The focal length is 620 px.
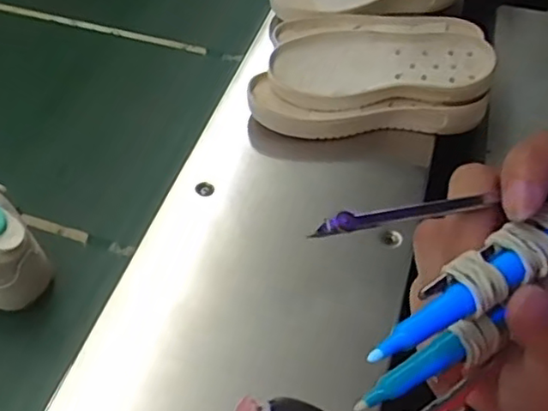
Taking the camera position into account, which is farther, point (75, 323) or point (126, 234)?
point (126, 234)

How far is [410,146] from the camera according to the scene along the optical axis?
2.182ft

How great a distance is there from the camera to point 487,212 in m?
0.206

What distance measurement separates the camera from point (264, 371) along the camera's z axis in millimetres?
488

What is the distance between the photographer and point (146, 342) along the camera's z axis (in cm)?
49.5

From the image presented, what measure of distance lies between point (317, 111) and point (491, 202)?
0.446m

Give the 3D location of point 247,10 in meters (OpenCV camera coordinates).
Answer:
(-0.046, -0.337, 1.061)

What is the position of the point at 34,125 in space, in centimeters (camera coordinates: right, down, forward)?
(-28.0, -9.3, 70.9)

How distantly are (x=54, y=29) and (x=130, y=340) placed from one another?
0.476 meters

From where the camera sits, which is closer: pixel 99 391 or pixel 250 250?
pixel 99 391

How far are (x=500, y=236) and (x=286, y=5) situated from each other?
1.966 ft

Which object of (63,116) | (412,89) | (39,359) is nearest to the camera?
(39,359)

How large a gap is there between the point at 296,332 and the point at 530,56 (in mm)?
595

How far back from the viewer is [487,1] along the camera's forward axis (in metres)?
0.997

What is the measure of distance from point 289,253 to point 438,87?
23.4cm

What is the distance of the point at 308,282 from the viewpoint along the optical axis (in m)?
0.544

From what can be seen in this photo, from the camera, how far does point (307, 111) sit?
0.640 metres

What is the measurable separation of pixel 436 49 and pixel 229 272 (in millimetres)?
323

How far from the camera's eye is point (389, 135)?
66.2 centimetres

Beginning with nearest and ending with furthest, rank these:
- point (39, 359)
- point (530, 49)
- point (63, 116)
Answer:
point (39, 359), point (63, 116), point (530, 49)

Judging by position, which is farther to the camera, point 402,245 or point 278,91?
point 278,91

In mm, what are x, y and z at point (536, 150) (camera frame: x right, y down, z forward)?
(84, -18, 202)

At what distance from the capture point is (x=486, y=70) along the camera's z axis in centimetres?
62.3
